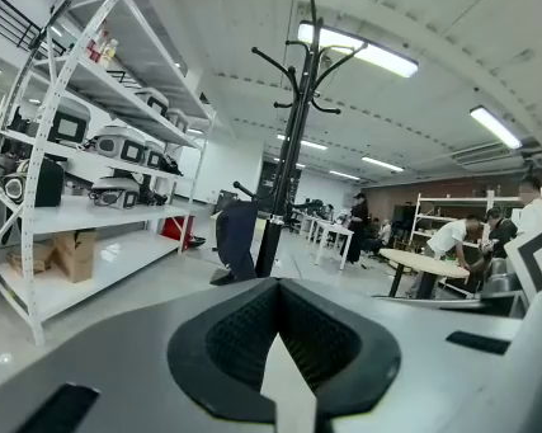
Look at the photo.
Q: What's the extra depth of pixel (442,184) beyond pixel (354,99)?
[1] 1.40m
[2] 0.68m
[3] 2.90m
A: 1
Q: Tell me how far it is between pixel (366,154) and pixel (354,99).
[1] 1.53m
[2] 2.62m
[3] 0.90m
A: 2
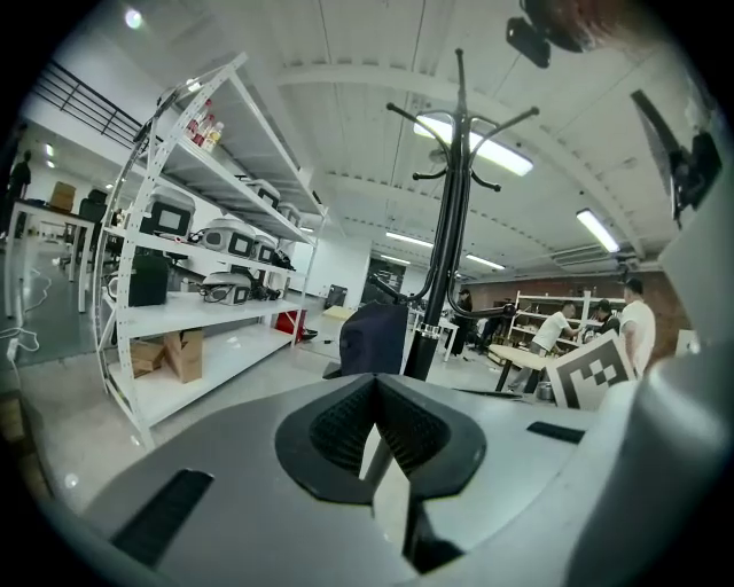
Q: What's the extra depth of pixel (523,331) beyond pixel (304,211)?
[1] 1.59m
[2] 2.66m
A: 1
Q: Tell me how far it is between pixel (345,179) and pixel (463,263).
[1] 2.39m
[2] 3.84m
A: 2
